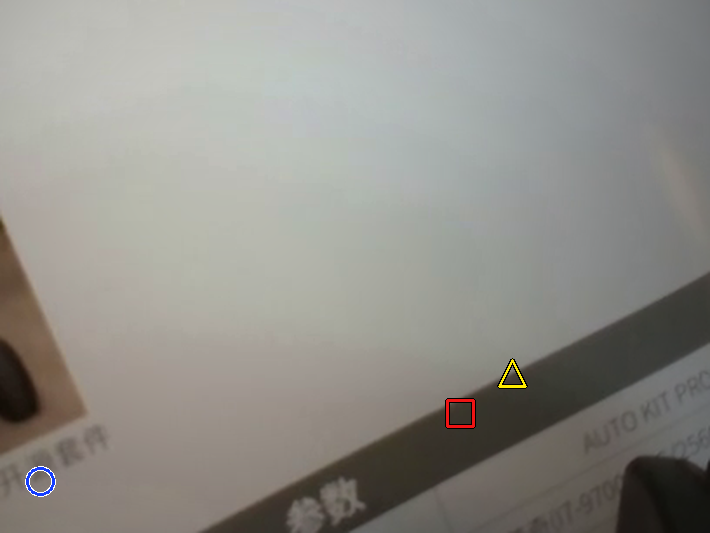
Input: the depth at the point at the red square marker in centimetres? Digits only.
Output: 14.2
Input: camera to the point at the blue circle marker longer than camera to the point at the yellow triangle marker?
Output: no
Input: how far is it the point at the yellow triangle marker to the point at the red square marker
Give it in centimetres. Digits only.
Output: 0.9
